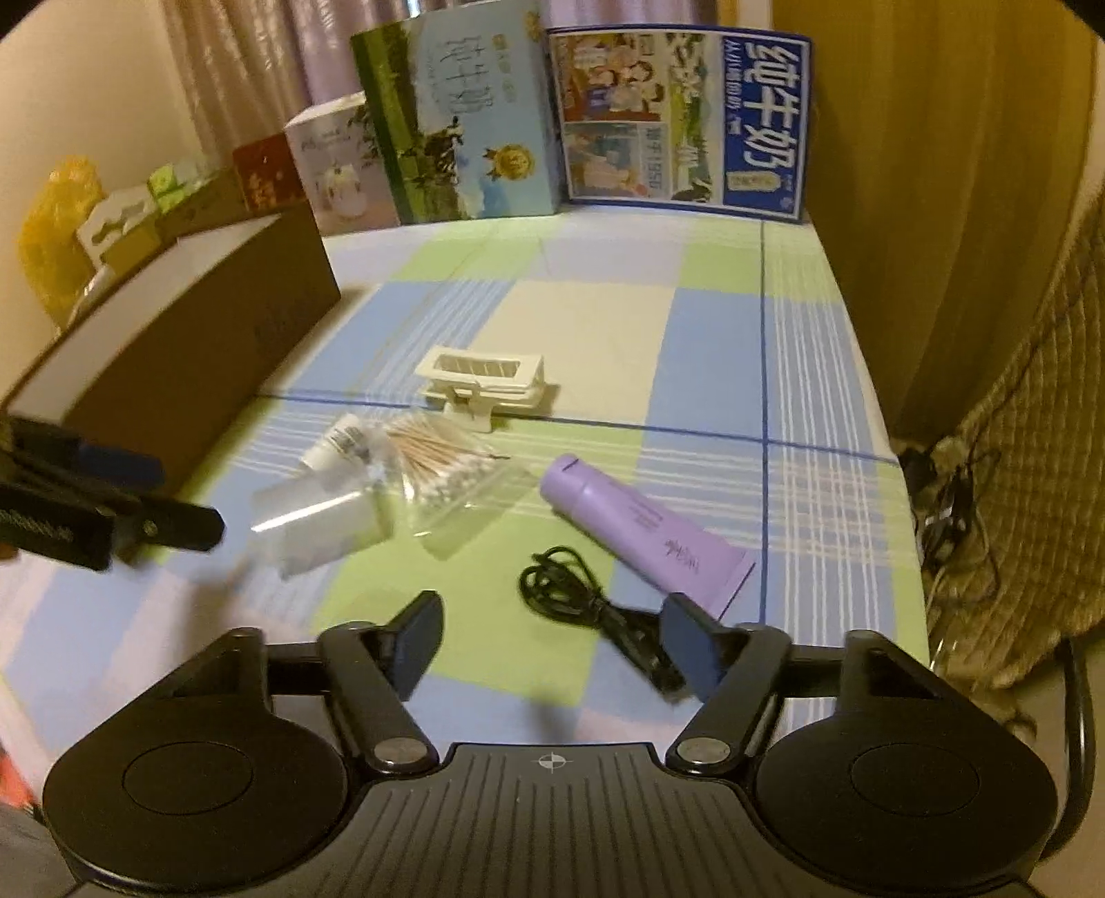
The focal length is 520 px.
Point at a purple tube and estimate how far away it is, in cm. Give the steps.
Pixel: (669, 550)
Opposite edges: (541, 480), (737, 589)
Apparent size = √((737 − 541)² + (589 − 480)²) = 224 px
Physical size ≈ 11.3 cm
Distance = focal length × physical size / apparent size = 520 × 11.3 / 224 = 26.2 cm
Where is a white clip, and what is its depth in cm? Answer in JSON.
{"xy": [474, 385], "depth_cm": 31.7}
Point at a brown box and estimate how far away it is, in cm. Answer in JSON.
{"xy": [159, 369], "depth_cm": 29.4}
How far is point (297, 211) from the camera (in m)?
0.39
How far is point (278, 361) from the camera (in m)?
0.42
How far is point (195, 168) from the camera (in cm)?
105.7
